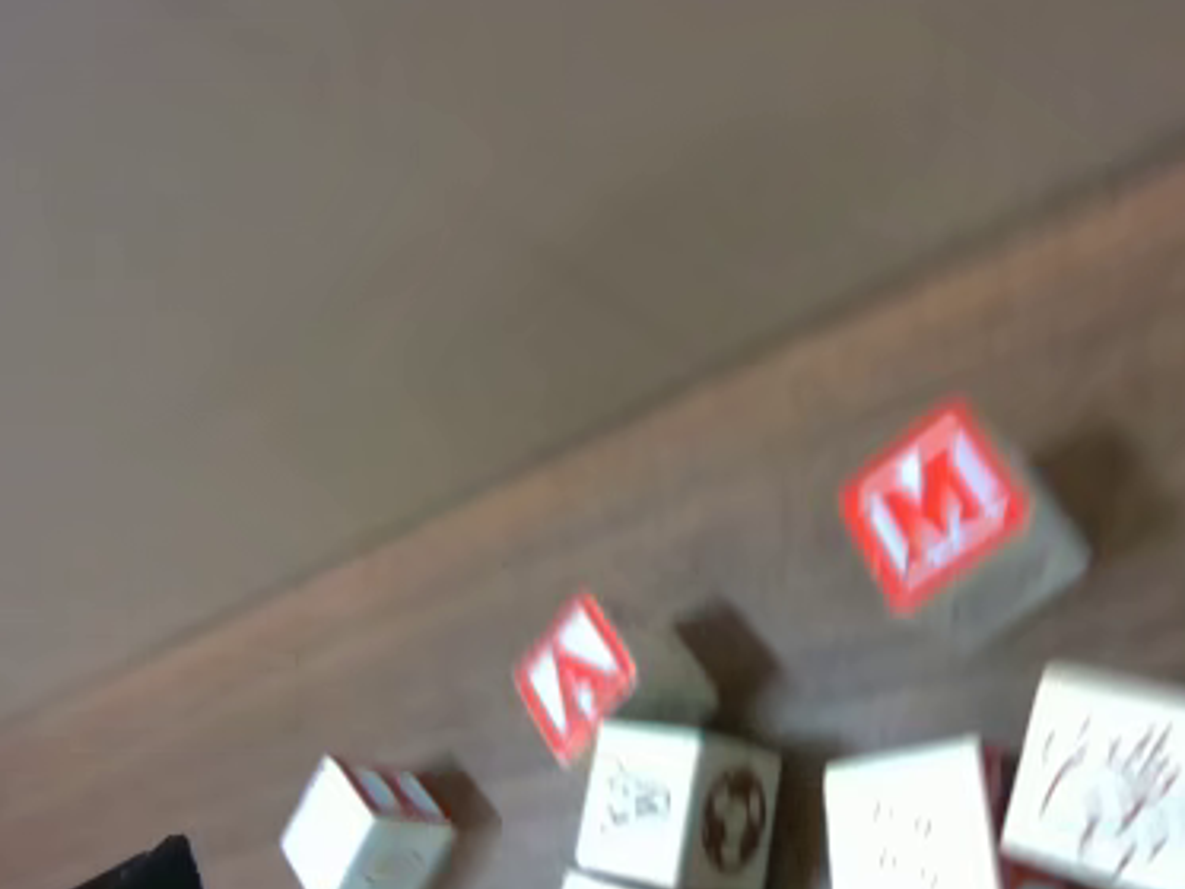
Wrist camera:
The span of the red-faced cube at (964, 531) from edge to edge is 1.3 inches.
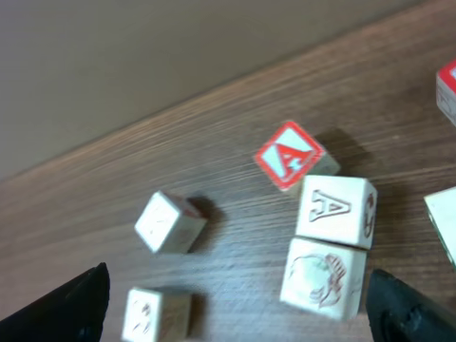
The span of the bee-marked cube at (321, 290) from edge to edge is 1.4 inches.
